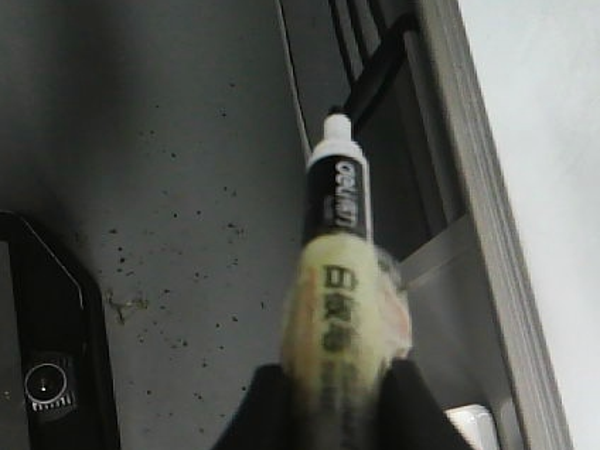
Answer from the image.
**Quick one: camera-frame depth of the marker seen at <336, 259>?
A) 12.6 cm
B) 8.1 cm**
A) 12.6 cm

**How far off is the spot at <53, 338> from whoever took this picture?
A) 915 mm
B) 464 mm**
A) 915 mm

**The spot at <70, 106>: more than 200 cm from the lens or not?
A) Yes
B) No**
B) No

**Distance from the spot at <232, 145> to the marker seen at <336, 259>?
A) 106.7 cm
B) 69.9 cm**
A) 106.7 cm

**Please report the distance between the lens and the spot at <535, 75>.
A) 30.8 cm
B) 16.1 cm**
A) 30.8 cm

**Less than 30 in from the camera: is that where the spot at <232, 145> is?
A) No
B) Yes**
A) No

